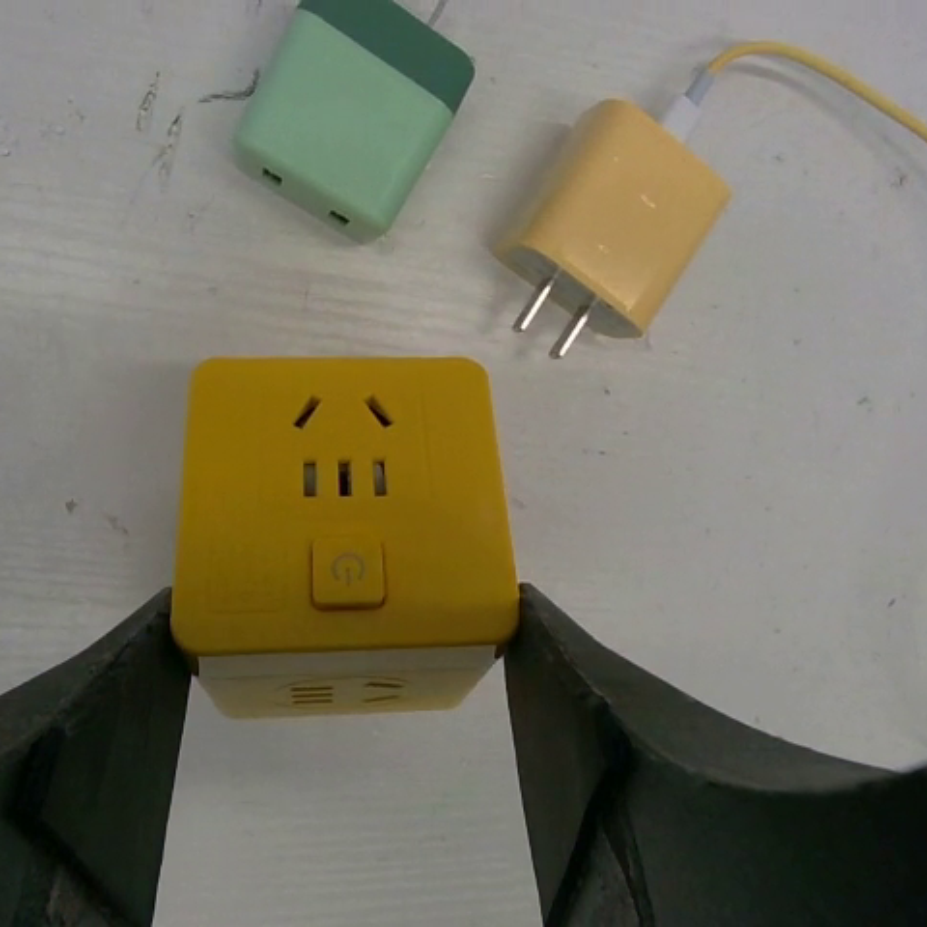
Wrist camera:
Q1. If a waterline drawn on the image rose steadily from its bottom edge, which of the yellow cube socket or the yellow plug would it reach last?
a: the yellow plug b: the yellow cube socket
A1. a

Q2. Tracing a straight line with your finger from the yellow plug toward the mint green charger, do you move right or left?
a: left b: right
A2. a

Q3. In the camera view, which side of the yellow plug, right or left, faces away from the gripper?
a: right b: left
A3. a

